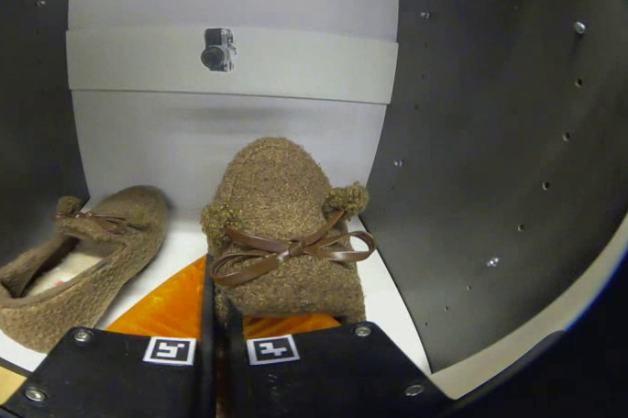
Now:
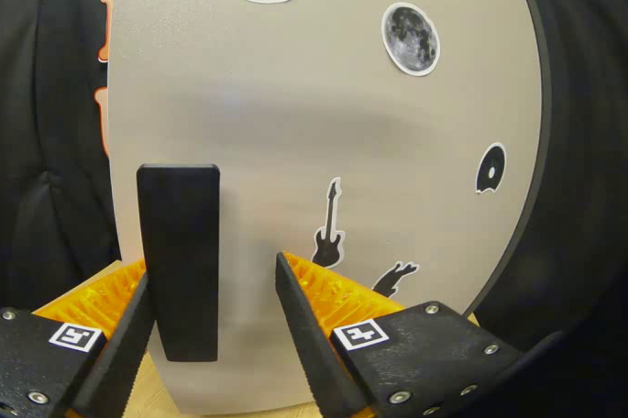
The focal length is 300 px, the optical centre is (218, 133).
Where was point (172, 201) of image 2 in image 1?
moved
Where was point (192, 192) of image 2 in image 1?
moved
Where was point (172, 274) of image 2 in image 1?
moved
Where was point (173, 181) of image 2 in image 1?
moved
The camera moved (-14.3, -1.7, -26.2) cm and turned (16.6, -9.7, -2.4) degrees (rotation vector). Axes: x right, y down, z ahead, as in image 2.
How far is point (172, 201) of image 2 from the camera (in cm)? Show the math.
Match in image 1: it moved, so can't triangulate
Depth by eye ≈ 11.2 cm
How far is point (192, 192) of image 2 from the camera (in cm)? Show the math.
Match in image 1: it moved, so can't triangulate
Depth by eye ≈ 11.2 cm
